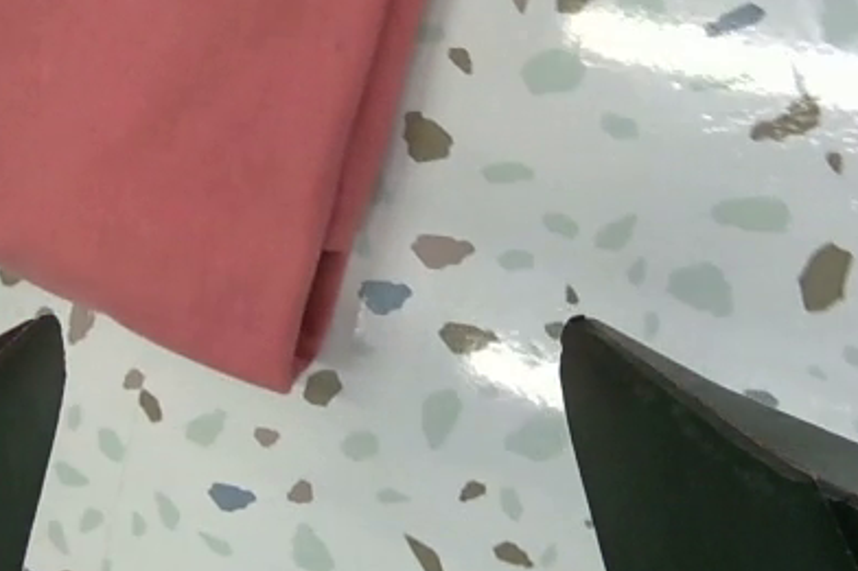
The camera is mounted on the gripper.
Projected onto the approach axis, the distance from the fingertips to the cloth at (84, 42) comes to 17 centimeters.
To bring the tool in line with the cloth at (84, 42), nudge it left.
